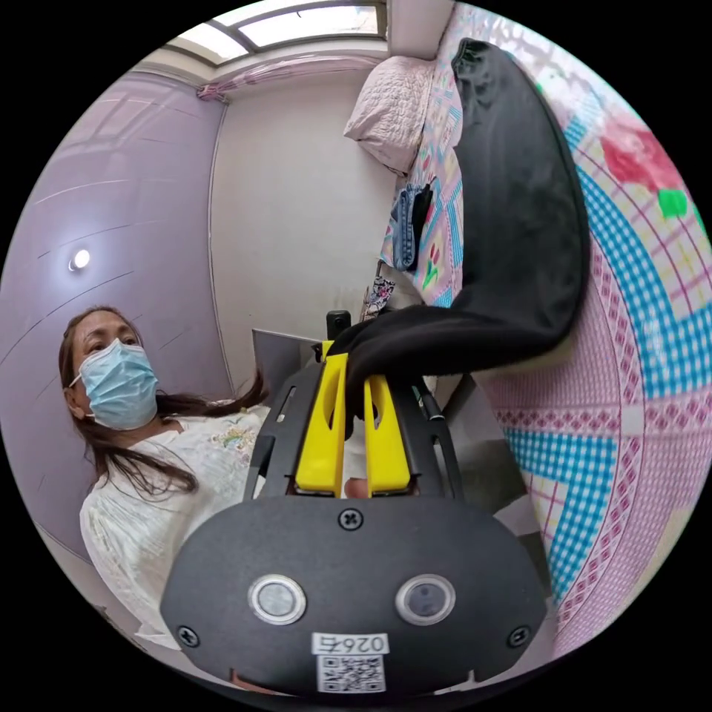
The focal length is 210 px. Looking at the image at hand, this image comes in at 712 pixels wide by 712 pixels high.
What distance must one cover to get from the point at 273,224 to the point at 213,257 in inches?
38.03

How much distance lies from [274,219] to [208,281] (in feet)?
4.11

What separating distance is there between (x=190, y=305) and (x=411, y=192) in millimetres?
2734

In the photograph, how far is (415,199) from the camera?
686 millimetres

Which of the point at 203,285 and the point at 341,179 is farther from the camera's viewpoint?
the point at 203,285

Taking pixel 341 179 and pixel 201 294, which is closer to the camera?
pixel 341 179

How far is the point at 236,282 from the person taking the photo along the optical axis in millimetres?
2288

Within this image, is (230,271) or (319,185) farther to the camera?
(230,271)

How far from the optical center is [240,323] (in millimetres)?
2625

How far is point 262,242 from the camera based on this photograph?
78.01 inches

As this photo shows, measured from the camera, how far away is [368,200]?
164.9 cm

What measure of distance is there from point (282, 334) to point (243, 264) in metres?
1.04

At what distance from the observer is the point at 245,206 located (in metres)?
1.75

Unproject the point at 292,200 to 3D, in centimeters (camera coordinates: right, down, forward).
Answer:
(-63.9, -167.0, 170.1)

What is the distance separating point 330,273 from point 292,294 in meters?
0.54

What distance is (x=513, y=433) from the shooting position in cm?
18.7

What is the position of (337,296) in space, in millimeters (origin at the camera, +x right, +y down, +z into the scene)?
(-193, -762, 2276)

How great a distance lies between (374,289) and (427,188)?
4.563 ft

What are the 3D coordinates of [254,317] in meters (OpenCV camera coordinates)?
(-1.335, -0.614, 2.557)

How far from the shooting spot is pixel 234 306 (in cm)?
248.5

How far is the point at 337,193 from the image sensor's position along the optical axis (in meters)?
1.63
